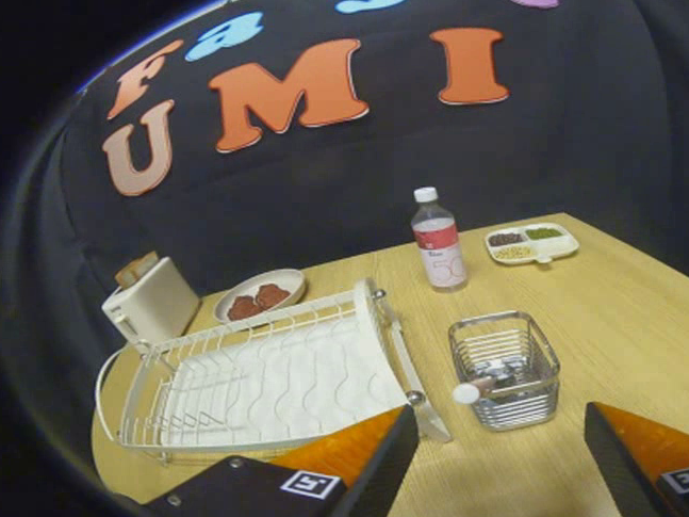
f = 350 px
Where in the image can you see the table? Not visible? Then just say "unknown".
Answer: x=651, y=343
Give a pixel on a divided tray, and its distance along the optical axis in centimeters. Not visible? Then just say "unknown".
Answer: x=532, y=244, 55.2 cm
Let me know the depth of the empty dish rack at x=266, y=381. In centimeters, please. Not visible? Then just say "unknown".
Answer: 45.0 cm
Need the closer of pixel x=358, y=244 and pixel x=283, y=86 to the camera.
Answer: Pixel x=283, y=86
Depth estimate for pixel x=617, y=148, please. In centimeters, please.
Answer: 62.5 cm
